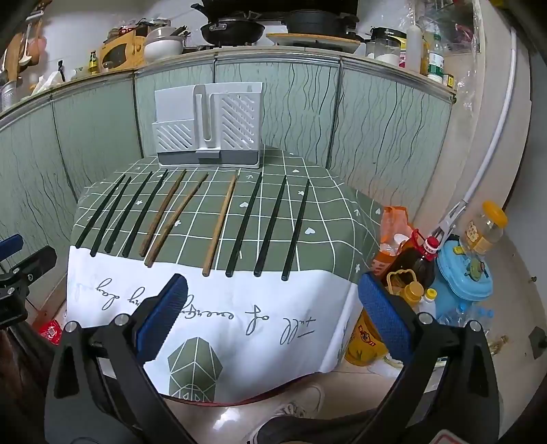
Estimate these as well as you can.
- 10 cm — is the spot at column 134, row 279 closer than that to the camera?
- Nope.
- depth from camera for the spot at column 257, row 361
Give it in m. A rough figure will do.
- 0.16 m.
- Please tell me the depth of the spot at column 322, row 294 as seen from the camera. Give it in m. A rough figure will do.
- 0.23 m.
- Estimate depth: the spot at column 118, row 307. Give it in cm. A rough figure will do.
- 17 cm.
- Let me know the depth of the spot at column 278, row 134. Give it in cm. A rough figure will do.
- 73 cm.
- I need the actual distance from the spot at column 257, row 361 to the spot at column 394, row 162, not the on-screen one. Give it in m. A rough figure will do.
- 0.76 m.
